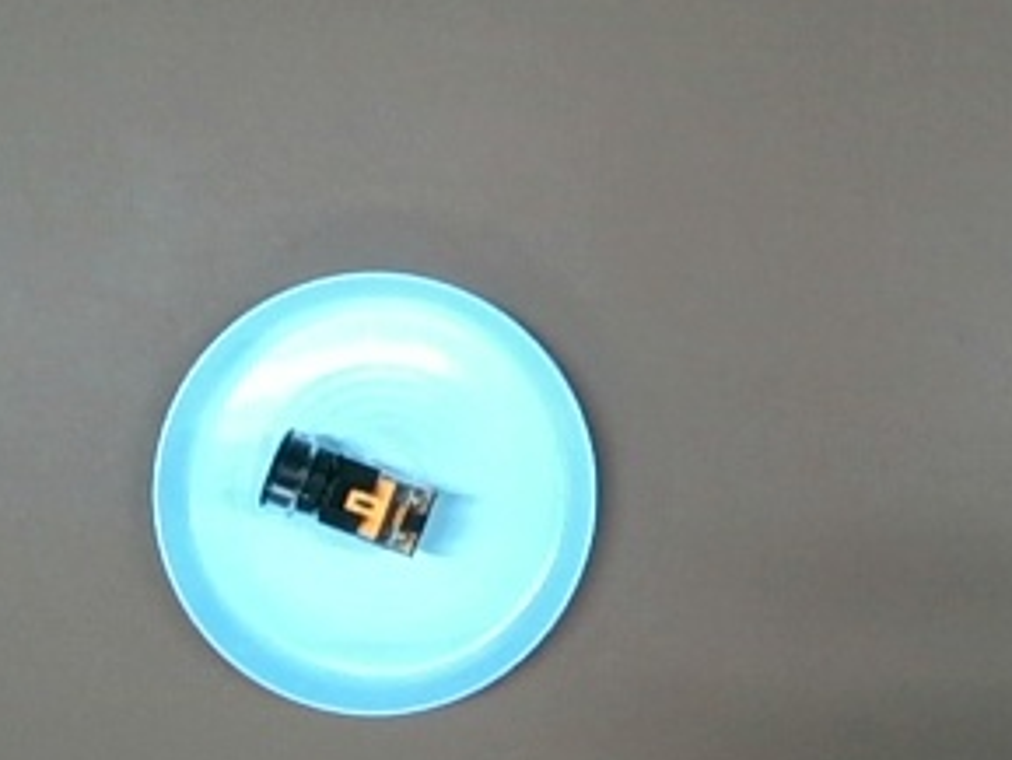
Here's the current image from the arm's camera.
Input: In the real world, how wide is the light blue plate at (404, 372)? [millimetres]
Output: 186 mm
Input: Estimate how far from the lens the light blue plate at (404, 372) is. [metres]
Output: 0.583 m
